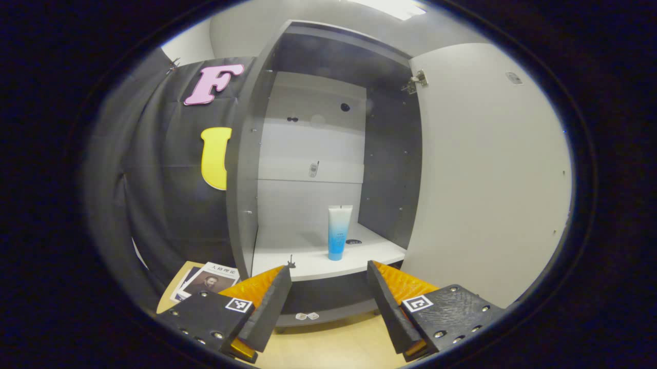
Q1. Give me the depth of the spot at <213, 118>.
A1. 58.8 cm

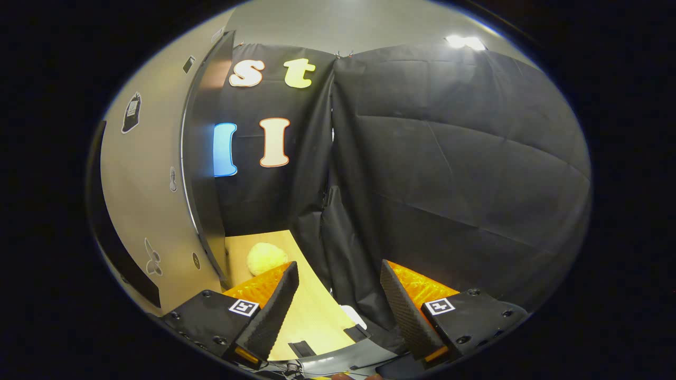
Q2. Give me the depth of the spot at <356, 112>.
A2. 74.4 cm

